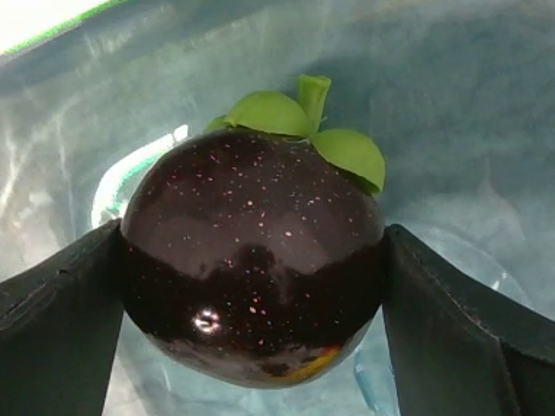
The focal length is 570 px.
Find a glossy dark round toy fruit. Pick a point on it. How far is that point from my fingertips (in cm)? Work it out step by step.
Where the fingertips would meet: pixel (252, 238), depth ≈ 14.9 cm
Glossy dark round toy fruit: pixel (252, 250), depth ≈ 11.7 cm
Forward = object depth - fingertip depth = 11.7 - 14.9 = -3.2 cm
Right of the fingertips ≈ 0.1 cm
Down from the fingertips ≈ -0.1 cm
Straight-line distance = √(forward² + right² + down²) = √((-3.2)² + 0.1² + (-0.1)²) = 3.2 cm
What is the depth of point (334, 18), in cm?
15.1
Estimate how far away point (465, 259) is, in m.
0.170
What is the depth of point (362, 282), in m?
0.123
